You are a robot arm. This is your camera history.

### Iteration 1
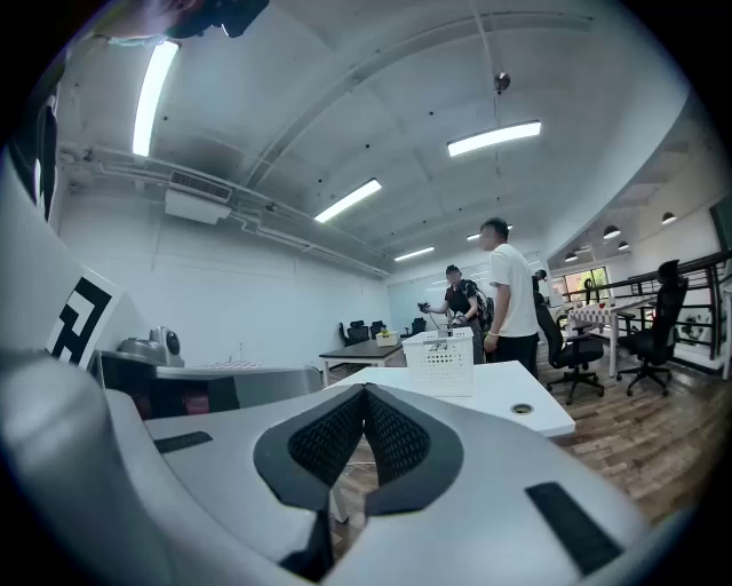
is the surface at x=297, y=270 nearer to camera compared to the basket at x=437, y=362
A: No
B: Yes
A
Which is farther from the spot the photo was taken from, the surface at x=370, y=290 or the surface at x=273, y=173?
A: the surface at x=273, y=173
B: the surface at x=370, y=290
B

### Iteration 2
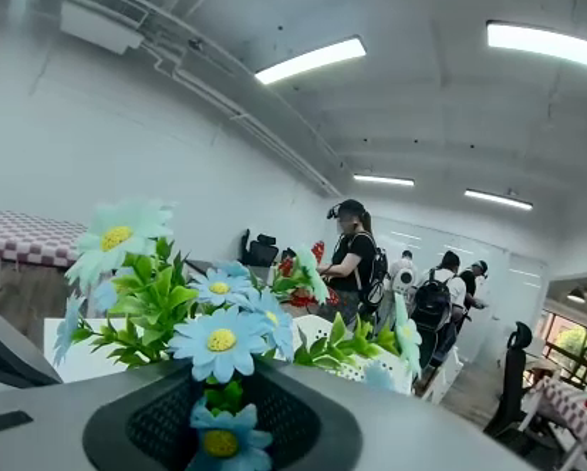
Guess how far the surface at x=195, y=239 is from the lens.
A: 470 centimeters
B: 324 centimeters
B

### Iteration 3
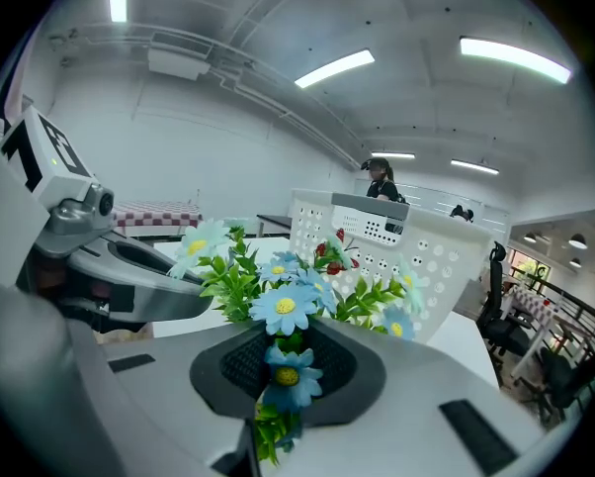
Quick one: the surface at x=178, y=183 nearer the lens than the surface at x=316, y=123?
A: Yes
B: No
A
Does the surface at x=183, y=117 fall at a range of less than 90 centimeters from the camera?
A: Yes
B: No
B
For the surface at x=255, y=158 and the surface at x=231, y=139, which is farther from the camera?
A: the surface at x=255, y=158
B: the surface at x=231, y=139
A
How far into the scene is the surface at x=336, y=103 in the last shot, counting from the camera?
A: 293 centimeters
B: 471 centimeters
A
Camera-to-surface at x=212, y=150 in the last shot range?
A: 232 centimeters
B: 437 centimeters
A
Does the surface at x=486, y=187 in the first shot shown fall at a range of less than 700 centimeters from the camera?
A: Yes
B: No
A
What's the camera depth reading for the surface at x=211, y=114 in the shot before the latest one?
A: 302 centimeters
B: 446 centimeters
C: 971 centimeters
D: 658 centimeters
A
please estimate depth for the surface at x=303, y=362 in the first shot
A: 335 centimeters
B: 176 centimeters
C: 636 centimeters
A
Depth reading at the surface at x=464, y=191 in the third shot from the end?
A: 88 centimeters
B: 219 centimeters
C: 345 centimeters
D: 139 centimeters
C
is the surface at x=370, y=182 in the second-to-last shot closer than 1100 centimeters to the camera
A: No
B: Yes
B
